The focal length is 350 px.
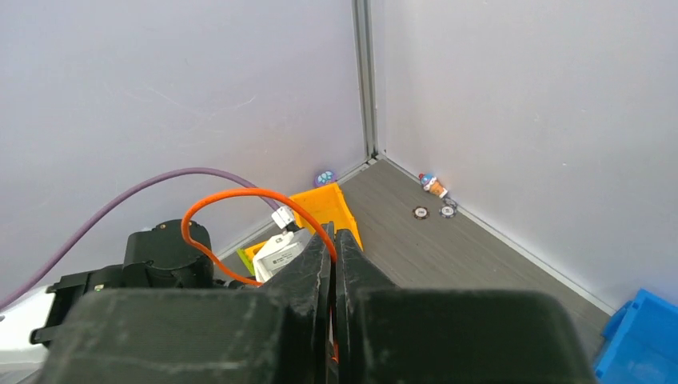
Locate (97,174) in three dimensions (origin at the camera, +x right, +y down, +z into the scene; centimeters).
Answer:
(-43.5, -3.4, 61.1)

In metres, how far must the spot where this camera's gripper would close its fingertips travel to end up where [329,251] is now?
0.040

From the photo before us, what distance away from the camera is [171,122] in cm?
64.4

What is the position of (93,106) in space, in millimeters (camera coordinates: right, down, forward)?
(-400, -141, 552)

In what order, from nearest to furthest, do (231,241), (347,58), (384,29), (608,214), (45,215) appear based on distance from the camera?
(608,214) → (45,215) → (384,29) → (347,58) → (231,241)

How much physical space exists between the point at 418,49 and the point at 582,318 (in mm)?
598

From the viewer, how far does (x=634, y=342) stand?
0.583m

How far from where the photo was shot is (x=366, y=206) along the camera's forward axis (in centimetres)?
87.0

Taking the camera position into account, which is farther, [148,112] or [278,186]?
[278,186]

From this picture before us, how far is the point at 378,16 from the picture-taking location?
74.4 cm

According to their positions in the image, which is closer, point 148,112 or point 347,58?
point 148,112

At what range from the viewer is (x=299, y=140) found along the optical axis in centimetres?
86.1

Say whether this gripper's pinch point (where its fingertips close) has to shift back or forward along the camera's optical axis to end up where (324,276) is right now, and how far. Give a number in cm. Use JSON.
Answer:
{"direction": "back", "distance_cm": 6.0}

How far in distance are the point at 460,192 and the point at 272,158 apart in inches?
18.12

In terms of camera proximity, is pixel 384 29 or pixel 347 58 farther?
pixel 347 58

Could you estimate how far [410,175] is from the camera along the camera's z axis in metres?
0.929

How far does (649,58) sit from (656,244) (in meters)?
0.284

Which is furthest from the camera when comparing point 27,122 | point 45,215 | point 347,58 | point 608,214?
point 347,58

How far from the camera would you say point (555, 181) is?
0.606 m

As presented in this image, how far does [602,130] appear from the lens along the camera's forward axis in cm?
50.0

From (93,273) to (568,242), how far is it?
0.741 m

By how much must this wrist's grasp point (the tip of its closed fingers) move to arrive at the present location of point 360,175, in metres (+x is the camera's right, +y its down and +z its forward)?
(0.058, -0.065, 0.802)

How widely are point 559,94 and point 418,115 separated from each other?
12.62 inches

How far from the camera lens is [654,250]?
0.528 metres

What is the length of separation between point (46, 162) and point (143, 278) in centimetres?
43.3

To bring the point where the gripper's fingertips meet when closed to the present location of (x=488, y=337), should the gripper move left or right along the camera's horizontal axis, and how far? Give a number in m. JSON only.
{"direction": "right", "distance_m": 0.017}

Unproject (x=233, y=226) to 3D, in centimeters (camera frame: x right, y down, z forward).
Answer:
(-27.3, 8.6, 88.1)
